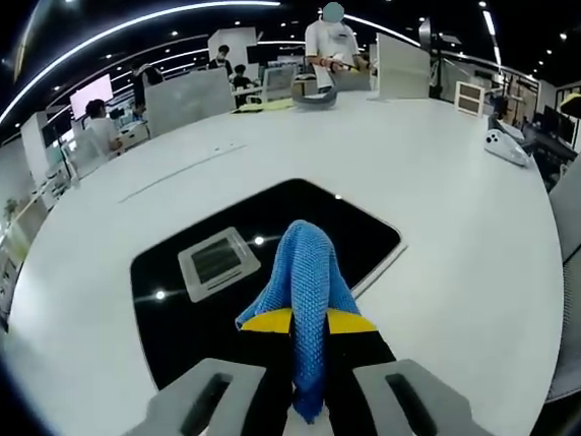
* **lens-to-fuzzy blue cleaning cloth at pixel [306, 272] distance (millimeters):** 112
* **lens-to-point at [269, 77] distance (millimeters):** 2095
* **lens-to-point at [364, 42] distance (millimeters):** 4626
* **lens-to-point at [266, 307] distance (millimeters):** 110
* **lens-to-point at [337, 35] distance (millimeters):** 1114
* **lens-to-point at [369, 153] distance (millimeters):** 330
